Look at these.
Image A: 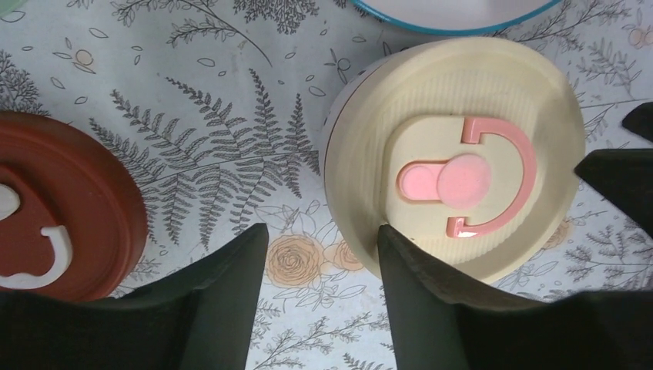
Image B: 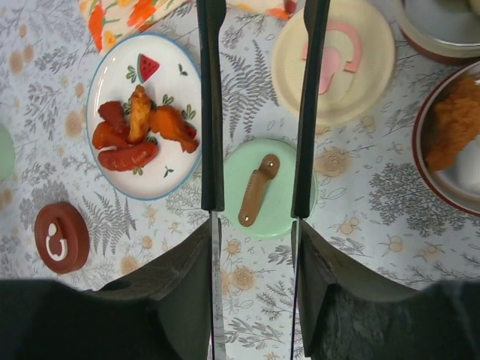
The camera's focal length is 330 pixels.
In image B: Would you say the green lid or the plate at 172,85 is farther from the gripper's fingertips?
The plate

